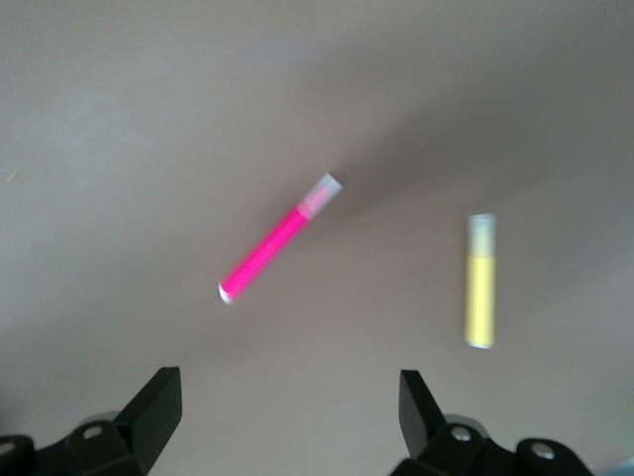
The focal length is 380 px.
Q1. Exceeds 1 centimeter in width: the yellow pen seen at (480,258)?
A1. yes

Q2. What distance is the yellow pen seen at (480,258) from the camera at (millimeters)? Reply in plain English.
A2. The yellow pen seen at (480,258) appears at a camera distance of 329 millimeters.

